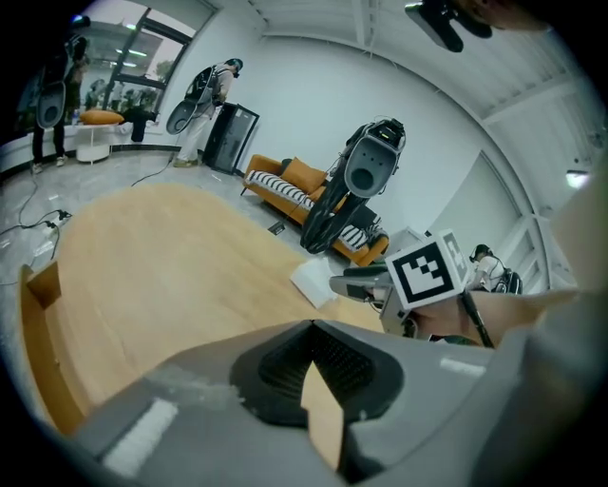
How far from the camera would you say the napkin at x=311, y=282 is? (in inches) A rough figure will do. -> 12 in
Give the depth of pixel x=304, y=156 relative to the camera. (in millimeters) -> 1755 mm
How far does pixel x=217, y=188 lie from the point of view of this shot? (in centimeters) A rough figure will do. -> 143 cm
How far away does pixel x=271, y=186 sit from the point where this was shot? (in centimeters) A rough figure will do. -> 136 cm
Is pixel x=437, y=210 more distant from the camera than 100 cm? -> yes
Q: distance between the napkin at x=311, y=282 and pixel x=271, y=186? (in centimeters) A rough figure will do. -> 131 cm
